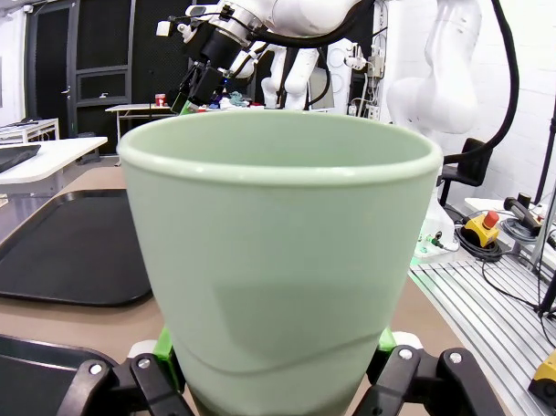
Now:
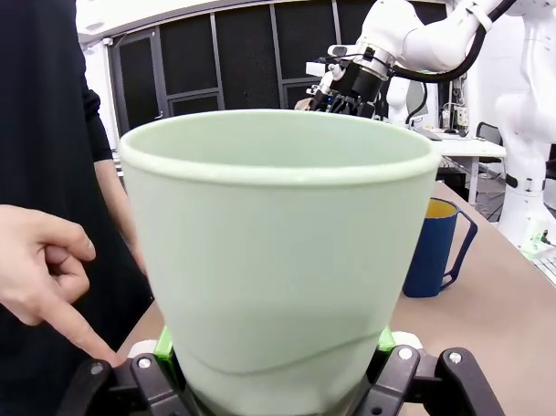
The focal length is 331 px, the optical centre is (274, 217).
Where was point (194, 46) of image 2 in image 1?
[111, 20]
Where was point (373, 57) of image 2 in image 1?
[232, 18]
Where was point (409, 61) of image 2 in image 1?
[277, 24]
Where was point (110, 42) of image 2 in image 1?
[30, 9]
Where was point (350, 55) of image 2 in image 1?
[206, 14]
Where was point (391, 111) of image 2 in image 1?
[289, 98]
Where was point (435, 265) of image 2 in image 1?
hidden
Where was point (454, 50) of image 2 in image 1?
[328, 11]
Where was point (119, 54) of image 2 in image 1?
[36, 23]
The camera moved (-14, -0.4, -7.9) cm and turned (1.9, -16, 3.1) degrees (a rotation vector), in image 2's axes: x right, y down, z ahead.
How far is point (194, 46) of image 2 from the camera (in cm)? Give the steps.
In image 1: (111, 20)
Lens distortion: too large to triangulate
Depth ~ 422.9 cm
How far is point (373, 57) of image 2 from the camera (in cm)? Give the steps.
In image 1: (232, 18)
Lens distortion: too large to triangulate
Depth ~ 55.5 cm
